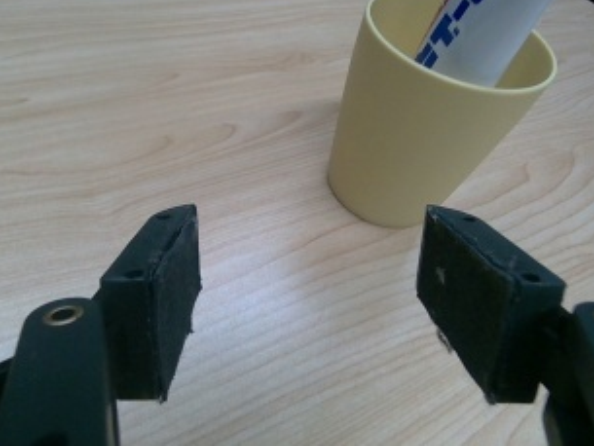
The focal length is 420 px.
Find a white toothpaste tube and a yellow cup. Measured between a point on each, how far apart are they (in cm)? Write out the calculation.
White toothpaste tube: at (493, 8), depth ≈ 14.7 cm
Yellow cup: at (425, 121), depth ≈ 17.7 cm
Gap across the image ≈ 3.6 cm
Depth gap = 17.7 − 14.7 = 3.0 cm
Total distance = √(gap across the image² + depth gap²) = √(3.6² + 3.0²) = 4.7 cm
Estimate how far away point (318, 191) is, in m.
0.253
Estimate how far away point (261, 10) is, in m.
0.375
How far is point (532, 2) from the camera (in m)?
0.137
